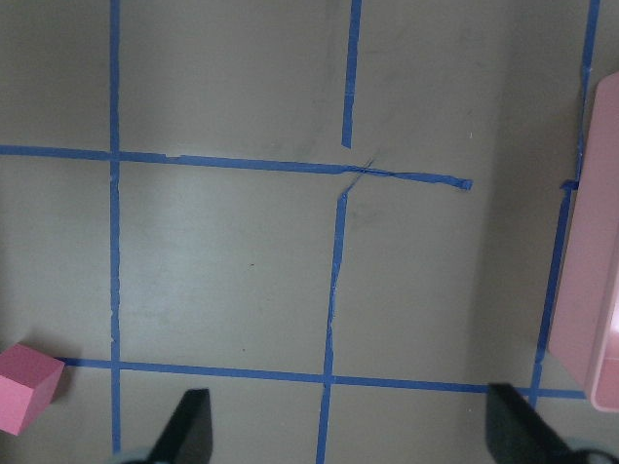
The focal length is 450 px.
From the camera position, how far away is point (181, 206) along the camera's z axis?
490 millimetres

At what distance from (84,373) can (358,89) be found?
0.45m

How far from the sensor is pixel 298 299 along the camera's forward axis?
506 millimetres

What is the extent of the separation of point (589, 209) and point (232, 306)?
15.31 inches

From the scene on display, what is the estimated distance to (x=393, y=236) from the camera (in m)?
0.49

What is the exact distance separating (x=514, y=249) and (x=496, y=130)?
5.12 inches

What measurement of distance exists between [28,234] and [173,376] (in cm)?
22.5

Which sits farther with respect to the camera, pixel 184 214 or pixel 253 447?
pixel 253 447

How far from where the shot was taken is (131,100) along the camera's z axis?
47.1 centimetres

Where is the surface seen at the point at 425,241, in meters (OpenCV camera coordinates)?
(0.126, 0.010, 0.493)

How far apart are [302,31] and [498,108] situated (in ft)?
0.71

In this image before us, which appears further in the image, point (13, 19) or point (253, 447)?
point (253, 447)

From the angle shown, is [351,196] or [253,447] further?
[253,447]

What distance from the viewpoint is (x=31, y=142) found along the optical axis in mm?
479

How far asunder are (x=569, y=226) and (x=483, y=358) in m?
0.17

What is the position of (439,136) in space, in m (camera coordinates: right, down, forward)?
(0.136, -0.099, 0.474)

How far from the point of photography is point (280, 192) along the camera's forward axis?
486 millimetres

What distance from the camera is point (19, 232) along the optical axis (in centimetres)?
49.7

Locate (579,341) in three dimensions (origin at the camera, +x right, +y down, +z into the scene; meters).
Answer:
(0.269, 0.110, 0.449)

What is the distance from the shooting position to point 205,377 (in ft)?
1.72

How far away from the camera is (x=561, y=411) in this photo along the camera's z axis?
0.53 m
